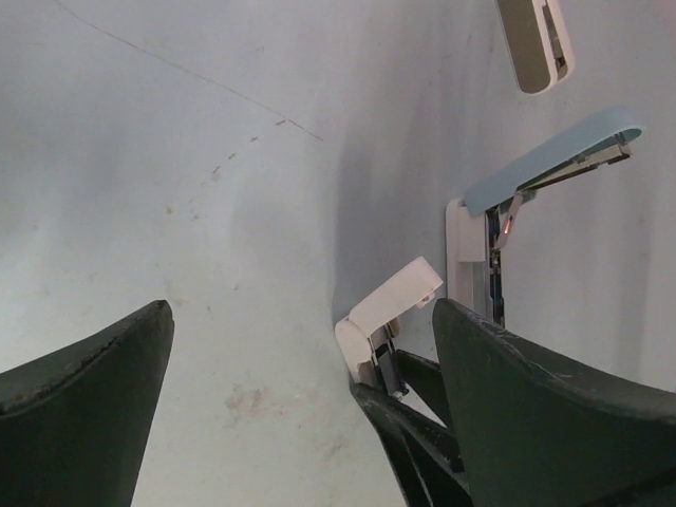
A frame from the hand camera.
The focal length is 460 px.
Can you tell if pixel (472, 325) is more than 19 centimetres away from the camera? Return a boolean.

false

Which object has the greater depth, pixel (151, 317) or pixel (529, 98)?

pixel (529, 98)

I'd like the distance from the camera to pixel (126, 458). Measure in cm.

approximately 10.6 centimetres

How much extra distance from the camera does pixel (542, 72) have compared with pixel (256, 72)? Measure in cm.

approximately 13.6 centimetres

